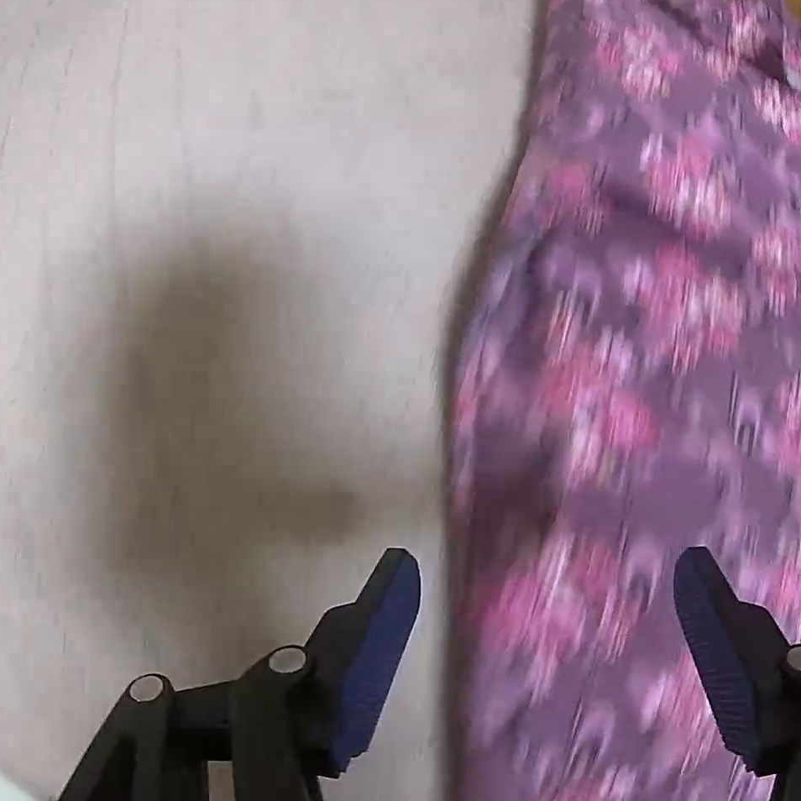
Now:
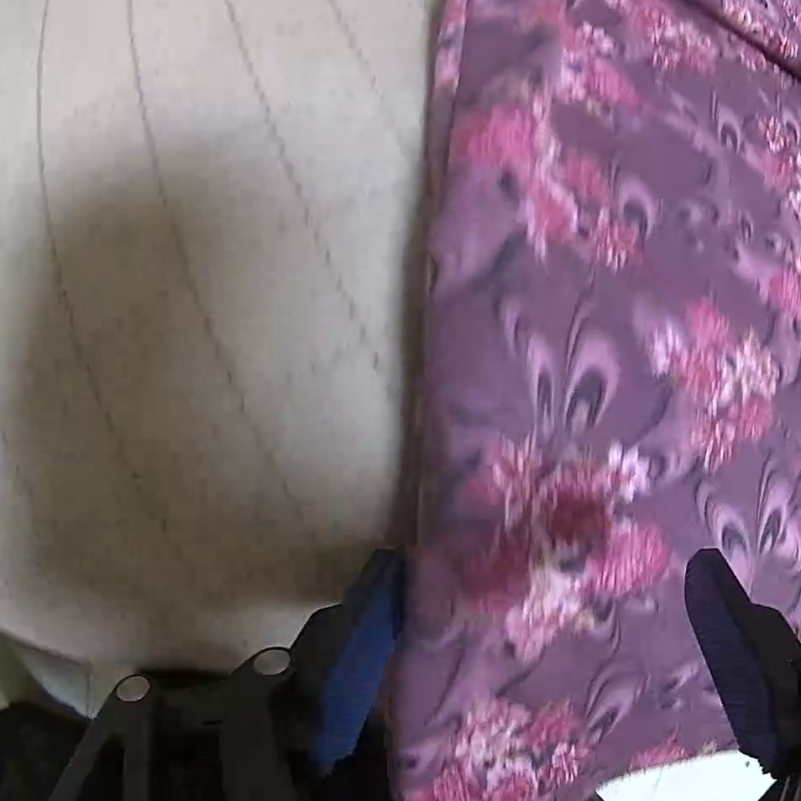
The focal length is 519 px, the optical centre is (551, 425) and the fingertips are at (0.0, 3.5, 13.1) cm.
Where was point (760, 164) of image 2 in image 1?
[776, 451]
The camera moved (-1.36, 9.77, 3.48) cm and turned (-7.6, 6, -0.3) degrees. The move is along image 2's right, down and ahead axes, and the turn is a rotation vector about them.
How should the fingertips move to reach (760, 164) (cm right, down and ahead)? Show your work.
Same point in image 1: (776, 451)
Lens distortion: too large to triangulate
Estimated depth ≈ 19.2 cm
Right of the camera ≈ 9.1 cm
Down from the camera ≈ -11.3 cm
Offset = (right, down, depth) − fingertips = (9.1, -11.3, 19.2) − (0.0, 3.5, 13.1) = (9.1, -14.8, 6.1) cm
Is that point where the fingertips would close? no
